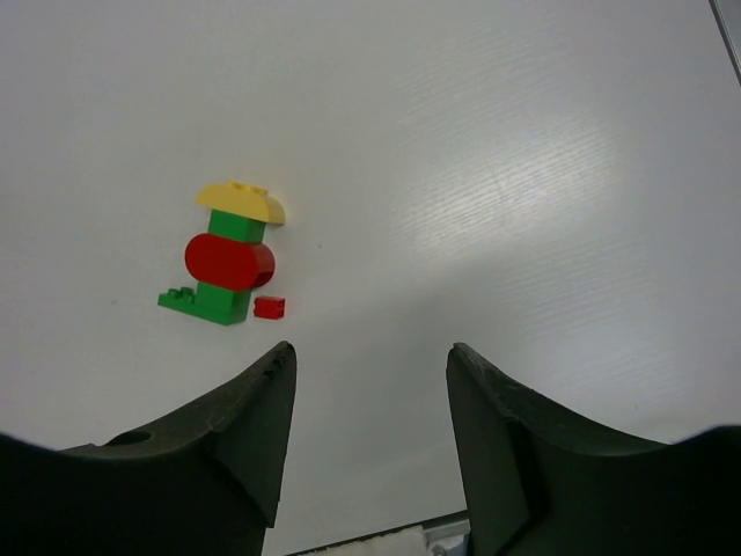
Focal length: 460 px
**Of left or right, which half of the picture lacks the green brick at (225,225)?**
right

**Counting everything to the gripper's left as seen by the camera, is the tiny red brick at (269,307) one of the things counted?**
yes

